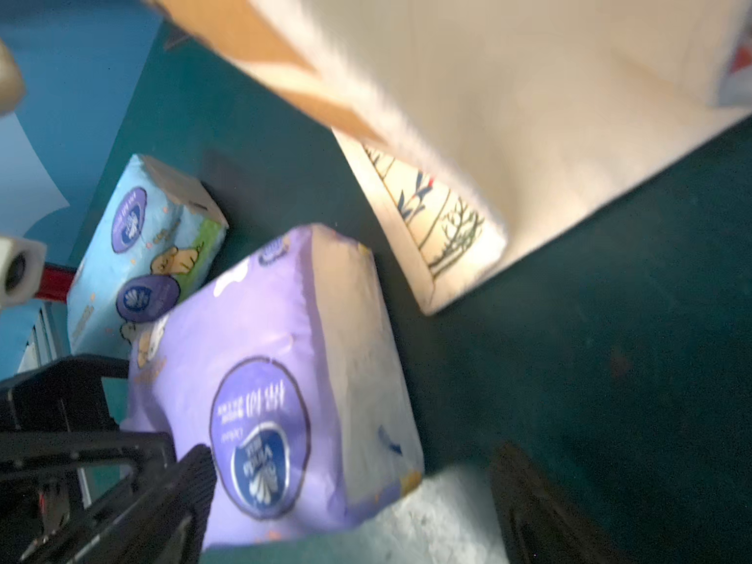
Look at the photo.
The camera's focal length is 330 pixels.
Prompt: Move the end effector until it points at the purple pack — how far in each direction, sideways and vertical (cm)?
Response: 2.7 cm left, 1.1 cm up.

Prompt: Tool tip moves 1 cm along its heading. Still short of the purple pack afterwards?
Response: Yes.

